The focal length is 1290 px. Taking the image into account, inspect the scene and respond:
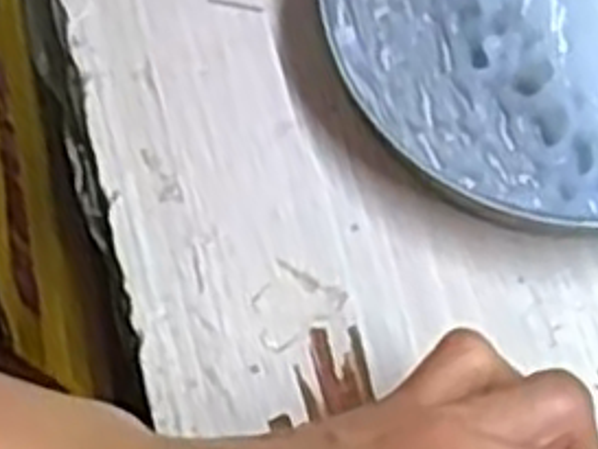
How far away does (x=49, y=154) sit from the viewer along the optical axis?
0.763 m

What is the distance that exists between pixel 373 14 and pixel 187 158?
70mm

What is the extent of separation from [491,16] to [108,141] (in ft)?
0.375

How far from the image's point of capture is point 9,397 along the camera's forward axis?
0.284 m

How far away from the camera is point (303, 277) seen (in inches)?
13.87

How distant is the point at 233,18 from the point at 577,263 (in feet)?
0.401

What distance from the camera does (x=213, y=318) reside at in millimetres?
349

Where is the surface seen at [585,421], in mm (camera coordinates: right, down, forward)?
(64, 44, 287)

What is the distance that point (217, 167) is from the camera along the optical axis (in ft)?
1.193

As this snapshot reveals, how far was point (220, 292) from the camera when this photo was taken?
0.352m

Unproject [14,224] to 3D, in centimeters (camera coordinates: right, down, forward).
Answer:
(-14.8, 0.0, 69.8)

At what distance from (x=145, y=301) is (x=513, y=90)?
118 mm

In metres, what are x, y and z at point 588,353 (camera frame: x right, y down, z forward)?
(0.078, 0.035, 0.345)

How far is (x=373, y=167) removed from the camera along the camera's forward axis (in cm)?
36.4

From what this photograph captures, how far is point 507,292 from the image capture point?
0.350 meters

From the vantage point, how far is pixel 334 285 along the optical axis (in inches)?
13.84

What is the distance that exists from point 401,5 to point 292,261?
8.5 cm

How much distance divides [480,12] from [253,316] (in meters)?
0.110
